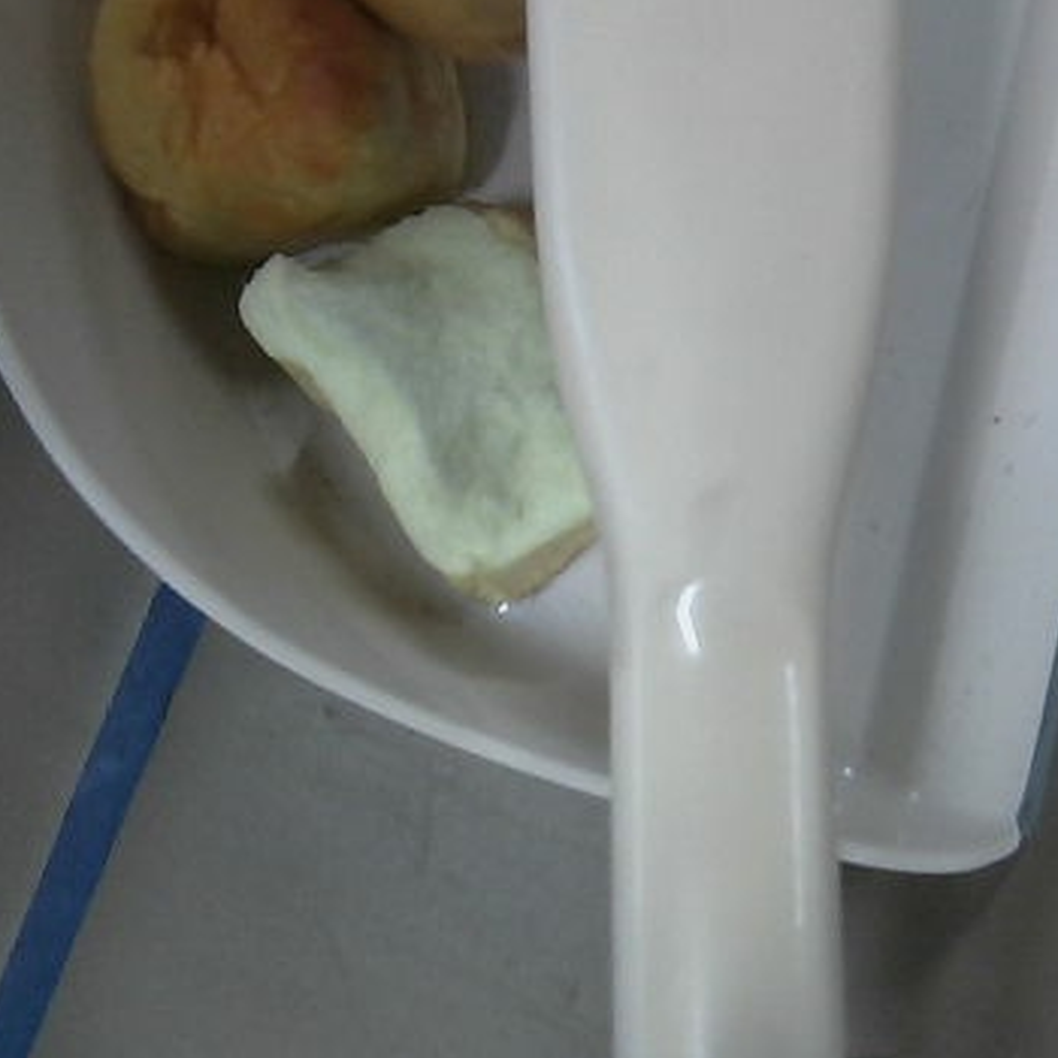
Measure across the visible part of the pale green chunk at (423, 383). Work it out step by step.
True span ≈ 6.0 cm
Edges: (375, 238), (498, 608)
Span in pixels = √((498 - 375)² + (608 - 238)²) = 390 px
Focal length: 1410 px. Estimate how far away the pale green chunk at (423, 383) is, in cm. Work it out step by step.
Distance = focal length × true span / span in pixels = 1410 × 6.0 / 390 = 21.7 cm
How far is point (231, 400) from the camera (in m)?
0.235
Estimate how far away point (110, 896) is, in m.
0.258
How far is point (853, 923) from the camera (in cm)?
24.5
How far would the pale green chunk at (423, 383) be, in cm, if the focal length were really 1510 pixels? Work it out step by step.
Distance = focal length × true span / span in pixels = 1510 × 6.0 / 390 = 23.2 cm
